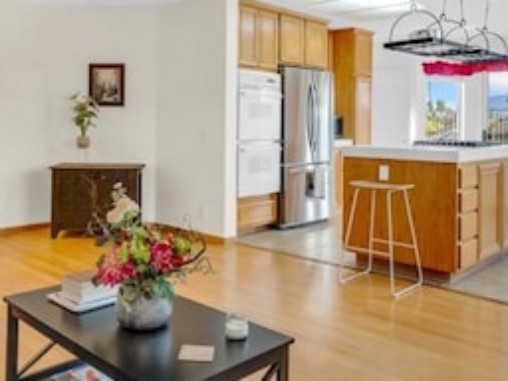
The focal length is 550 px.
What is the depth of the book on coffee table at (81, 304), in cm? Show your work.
Endpoints: (47, 299), (115, 302)
Real size ~ 26.2 cm
Size in pixels = sqrt((115 - 47)**2 + (302 - 299)**2) = 68 px
Depth = focal length * real size / size in pixels = 550 * 26.2 / 68 = 211.9 cm
